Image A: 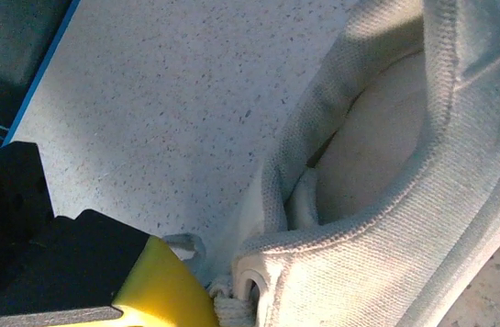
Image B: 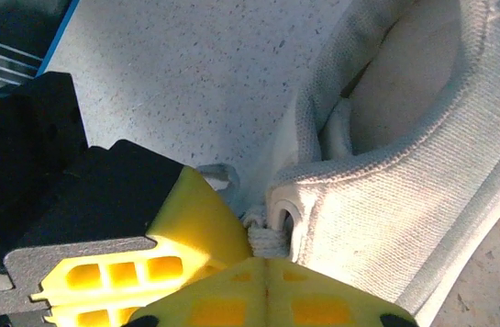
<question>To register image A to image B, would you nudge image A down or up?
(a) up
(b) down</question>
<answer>a</answer>
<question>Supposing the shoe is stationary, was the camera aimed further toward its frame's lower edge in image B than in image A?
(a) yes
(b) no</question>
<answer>a</answer>
